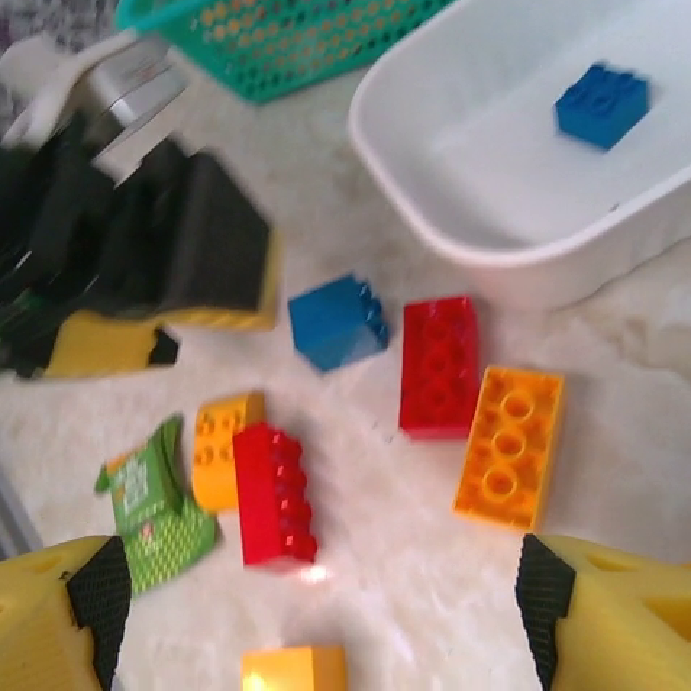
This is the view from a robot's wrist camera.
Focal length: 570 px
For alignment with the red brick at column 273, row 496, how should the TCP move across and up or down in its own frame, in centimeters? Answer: left by 2.2 cm, down by 9.6 cm
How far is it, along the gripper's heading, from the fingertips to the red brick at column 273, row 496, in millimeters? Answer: 130 mm
